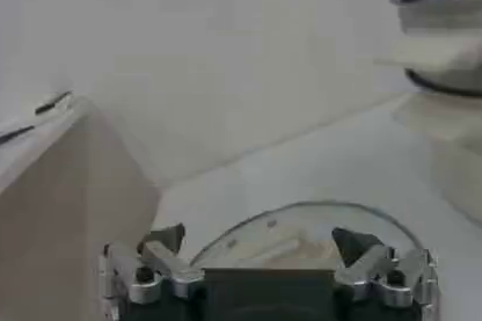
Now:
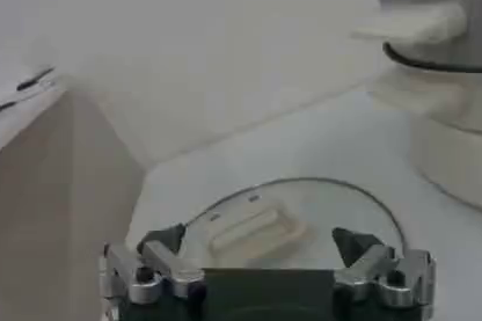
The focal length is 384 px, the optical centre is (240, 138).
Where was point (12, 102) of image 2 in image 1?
[30, 126]
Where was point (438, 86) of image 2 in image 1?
[465, 112]
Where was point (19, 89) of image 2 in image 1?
[37, 113]
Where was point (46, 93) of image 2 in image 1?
[65, 116]
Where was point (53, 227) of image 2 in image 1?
[69, 249]
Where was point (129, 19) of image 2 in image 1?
[146, 42]
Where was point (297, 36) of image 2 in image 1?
[312, 57]
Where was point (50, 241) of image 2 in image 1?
[65, 263]
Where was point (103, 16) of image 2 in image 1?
[121, 40]
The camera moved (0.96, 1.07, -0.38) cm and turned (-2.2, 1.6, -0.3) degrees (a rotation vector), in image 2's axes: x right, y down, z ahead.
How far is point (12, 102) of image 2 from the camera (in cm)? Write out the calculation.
Same point in image 1: (30, 126)
Lens distortion: small
Corrected for the turn = (30, 126) rotated by (2.2, -1.6, 0.3) degrees = (16, 110)
Parallax in y = 110 - 102 = 8 px, too small to triangulate
Estimated depth: about 54.1 cm
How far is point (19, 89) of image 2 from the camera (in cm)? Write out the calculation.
Same point in image 1: (37, 113)
Lens distortion: small
Corrected for the turn = (37, 113) rotated by (2.2, -1.6, 0.3) degrees = (23, 97)
Parallax in y = 97 - 89 = 8 px, too small to triangulate
Estimated depth: about 57.8 cm
